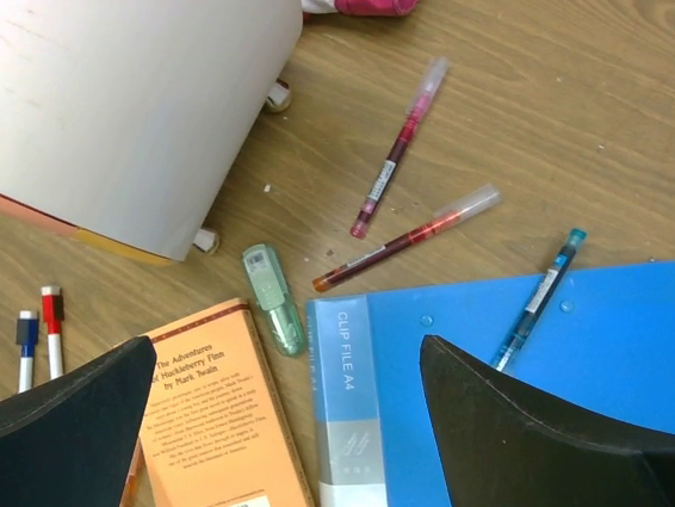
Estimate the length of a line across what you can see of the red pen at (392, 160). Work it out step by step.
Physical span ≈ 14.3 cm
Edges: (356, 236), (443, 57)
Span in the image = √((443 − 356)² + (236 − 57)²) = 199 px
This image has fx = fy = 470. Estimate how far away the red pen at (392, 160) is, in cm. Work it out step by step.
Distance from the camera = focal length × physical span / span in the image = 470 × 14.3 / 199 = 33.8 cm
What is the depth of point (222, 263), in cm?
37.0
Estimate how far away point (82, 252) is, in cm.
40.3
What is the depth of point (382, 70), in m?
0.351
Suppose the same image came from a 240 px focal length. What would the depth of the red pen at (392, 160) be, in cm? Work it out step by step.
Distance from the camera = focal length × physical span / span in the image = 240 × 14.3 / 199 = 17.2 cm
